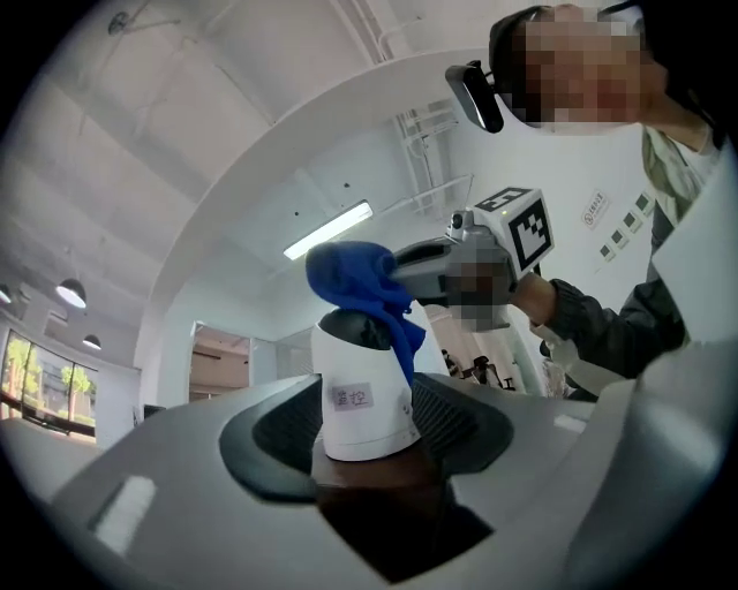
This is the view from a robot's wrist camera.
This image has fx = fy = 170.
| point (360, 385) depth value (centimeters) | 10.0 |
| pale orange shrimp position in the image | Pale orange shrimp not found |
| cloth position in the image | (360, 285) |
